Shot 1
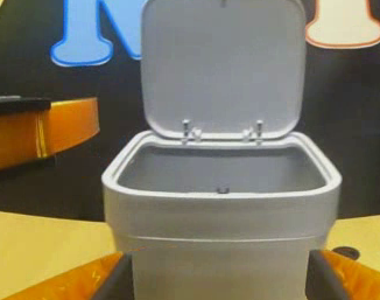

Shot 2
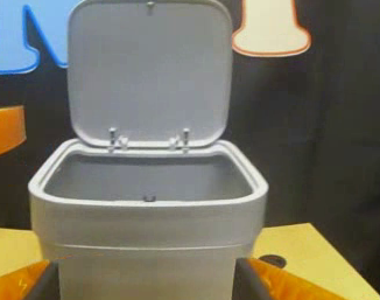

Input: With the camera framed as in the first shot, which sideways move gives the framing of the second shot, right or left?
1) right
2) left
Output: 1
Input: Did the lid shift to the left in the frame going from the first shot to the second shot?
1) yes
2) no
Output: 1
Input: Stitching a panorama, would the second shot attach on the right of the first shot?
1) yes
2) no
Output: 1
